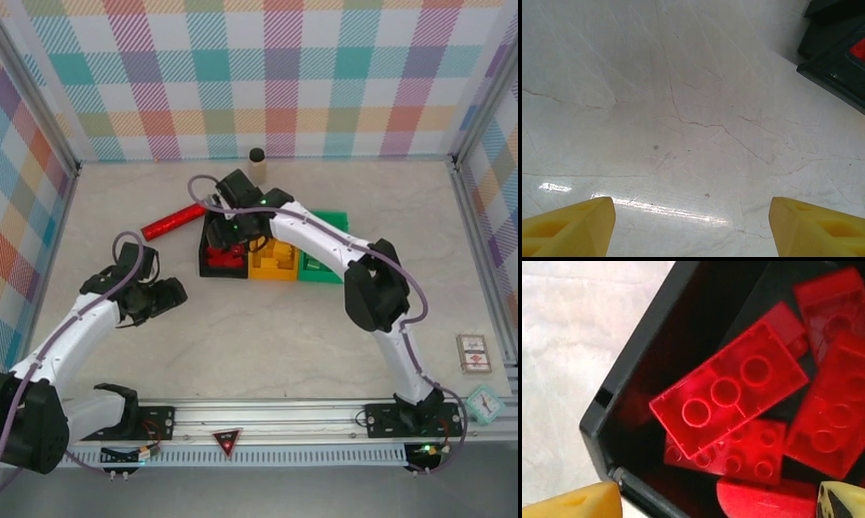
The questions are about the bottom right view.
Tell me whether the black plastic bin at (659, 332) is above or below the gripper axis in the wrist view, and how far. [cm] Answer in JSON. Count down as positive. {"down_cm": -2.4}
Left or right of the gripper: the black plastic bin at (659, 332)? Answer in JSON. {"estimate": "left"}
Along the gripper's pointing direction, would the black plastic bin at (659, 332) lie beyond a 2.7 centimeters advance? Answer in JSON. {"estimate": true}
